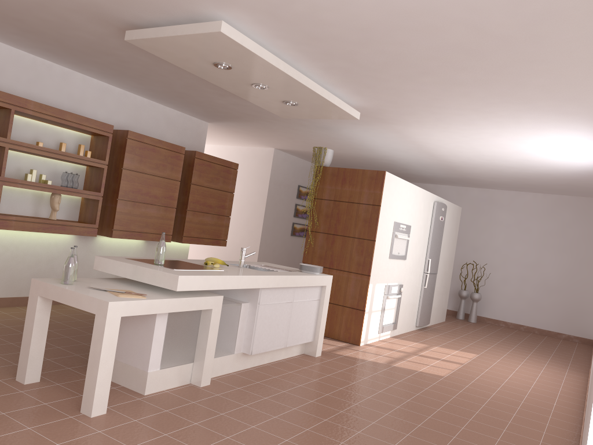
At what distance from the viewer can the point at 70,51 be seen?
4697mm

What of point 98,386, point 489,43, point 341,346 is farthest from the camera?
point 341,346

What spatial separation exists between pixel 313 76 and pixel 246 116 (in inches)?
86.3

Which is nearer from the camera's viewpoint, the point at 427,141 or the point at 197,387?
the point at 197,387

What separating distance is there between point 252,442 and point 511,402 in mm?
2655

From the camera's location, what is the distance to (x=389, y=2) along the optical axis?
9.18ft

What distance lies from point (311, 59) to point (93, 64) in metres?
2.40

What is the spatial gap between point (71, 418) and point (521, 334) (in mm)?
7894

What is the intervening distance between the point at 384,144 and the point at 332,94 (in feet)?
8.22

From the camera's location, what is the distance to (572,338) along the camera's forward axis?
8.83 metres

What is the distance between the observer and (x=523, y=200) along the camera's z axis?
30.9ft

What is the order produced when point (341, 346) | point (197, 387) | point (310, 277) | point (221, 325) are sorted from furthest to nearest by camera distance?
point (341, 346)
point (310, 277)
point (221, 325)
point (197, 387)

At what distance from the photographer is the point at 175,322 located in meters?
3.45

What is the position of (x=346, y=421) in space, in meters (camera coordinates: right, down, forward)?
(0.32, 1.30, 3.37)

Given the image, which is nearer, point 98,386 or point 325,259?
point 98,386

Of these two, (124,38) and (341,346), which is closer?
(124,38)

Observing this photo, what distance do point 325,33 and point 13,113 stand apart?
9.76 ft

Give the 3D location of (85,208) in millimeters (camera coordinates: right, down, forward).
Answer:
(-2280, -153, 5548)

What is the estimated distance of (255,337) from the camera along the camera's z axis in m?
4.12

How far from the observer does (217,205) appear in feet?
23.2

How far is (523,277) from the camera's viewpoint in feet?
30.6

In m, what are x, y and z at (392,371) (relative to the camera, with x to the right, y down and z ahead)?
(0.92, 1.41, 4.89)

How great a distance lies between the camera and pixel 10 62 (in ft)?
15.9
